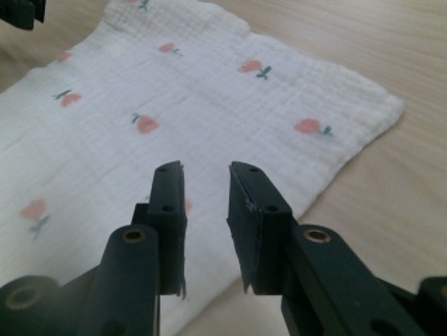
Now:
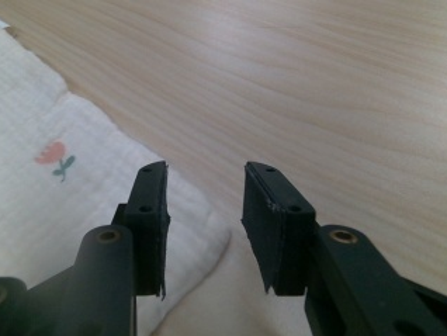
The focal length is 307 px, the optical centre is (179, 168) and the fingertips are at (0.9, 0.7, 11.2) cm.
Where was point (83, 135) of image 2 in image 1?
[272, 56]
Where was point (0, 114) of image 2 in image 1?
[201, 47]
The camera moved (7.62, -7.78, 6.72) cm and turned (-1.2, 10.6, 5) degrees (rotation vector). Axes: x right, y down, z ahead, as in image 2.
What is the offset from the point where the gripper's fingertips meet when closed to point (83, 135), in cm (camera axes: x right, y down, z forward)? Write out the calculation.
Match in image 1: (272, 56)
Lens distortion: small
With the camera's turn undone = (272, 56) rotated by (1.2, -10.6, -5) degrees = (203, 48)
Disparity in x = 203 - 83 = 120 px
Pixels from centre = 203 - 179 = 24 px
Depth = (focal length · move right - pixels from centre · move ahead) / disparity = (307 · 7.62 - 24 · 6.72) / 120 = (2339.34 - 161.28) / 120 = 2178.06 / 120 = 18.2 cm
Right of the camera = (x - centre x) · depth / focal length = (83 - 179) · 18.2 / 307 = -5.7 cm
Down from the camera = (y - centre y) · depth / focal length = (135 - 168) · 18.2 / 307 = -2.0 cm
From the fingertips = (right, down, depth) - fingertips = (-5.7, -2.0, 18.2) - (0.9, 0.7, 11.2) = (-6.6, -2.7, 7.0) cm
Between the fingers? no
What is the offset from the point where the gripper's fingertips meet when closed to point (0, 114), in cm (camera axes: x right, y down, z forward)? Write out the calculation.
Match in image 1: (201, 47)
Lens distortion: small
With the camera's turn undone = (201, 47) rotated by (1.2, -10.6, -5) degrees = (133, 40)
Disparity in x = 133 - 0 = 133 px
Pixels from centre = 133 - 179 = -46 px
Depth = (focal length · move right - pixels from centre · move ahead) / disparity = (307 · 7.62 - (-46) · 6.72) / 133 = (2339.34 - (-309.12)) / 133 = 2648.46 / 133 = 19.9 cm
Right of the camera = (x - centre x) · depth / focal length = (0 - 179) · 19.9 / 307 = -11.6 cm
Down from the camera = (y - centre y) · depth / focal length = (114 - 168) · 19.9 / 307 = -3.5 cm
From the fingertips = (right, down, depth) - fingertips = (-11.6, -3.5, 19.9) - (0.9, 0.7, 11.2) = (-12.5, -4.2, 8.7) cm
Between the fingers? no
